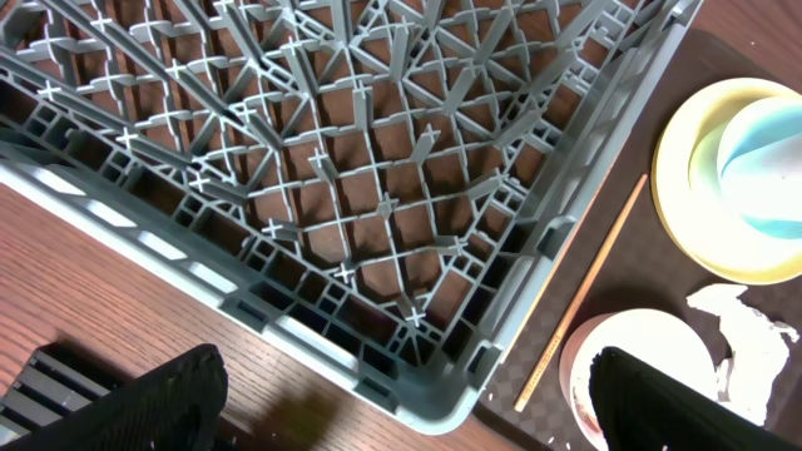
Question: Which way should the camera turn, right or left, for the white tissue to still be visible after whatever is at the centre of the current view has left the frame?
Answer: Right

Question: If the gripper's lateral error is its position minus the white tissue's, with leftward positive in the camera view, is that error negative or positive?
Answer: Positive

